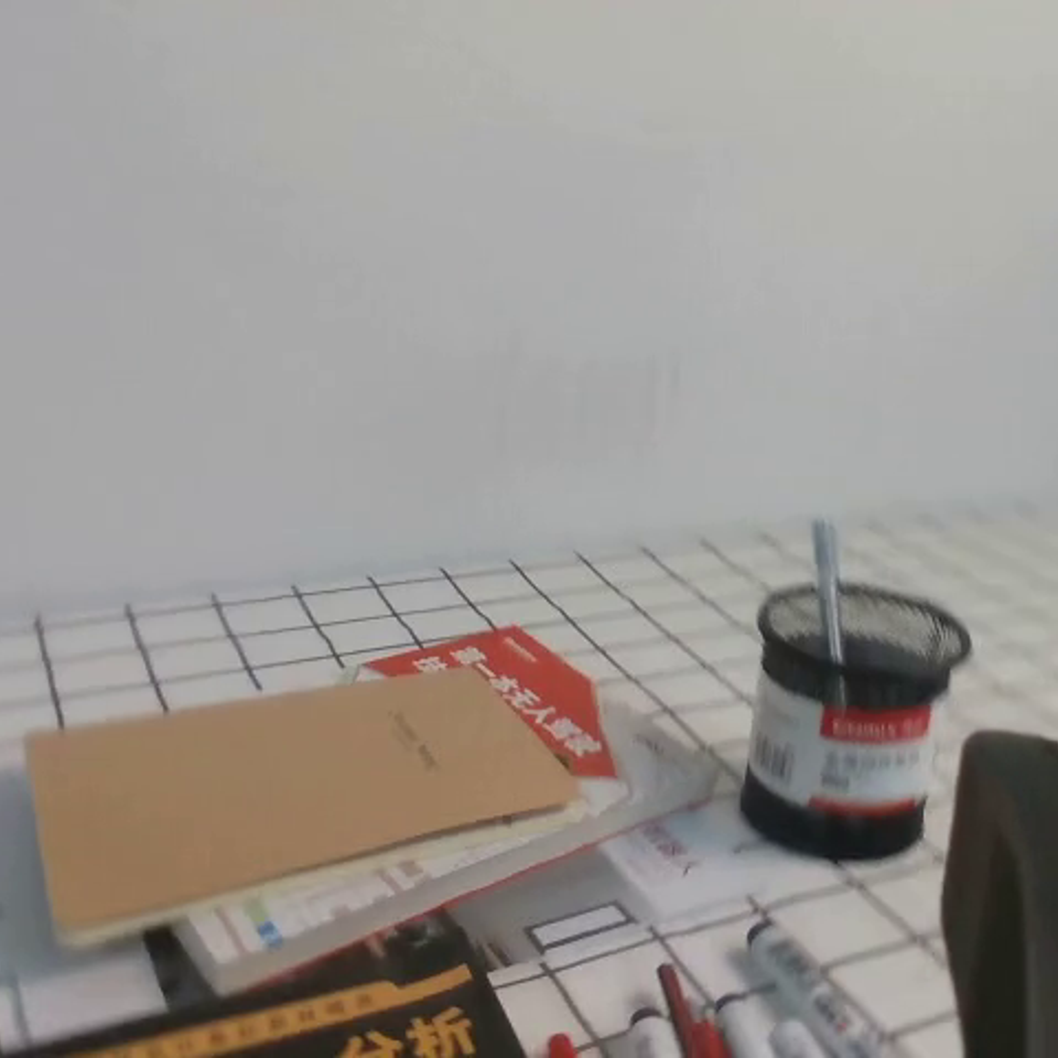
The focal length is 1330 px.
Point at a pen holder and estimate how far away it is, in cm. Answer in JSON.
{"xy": [840, 737], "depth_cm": 54.2}
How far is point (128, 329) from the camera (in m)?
0.678
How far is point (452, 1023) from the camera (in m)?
0.429
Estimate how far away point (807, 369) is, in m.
0.880
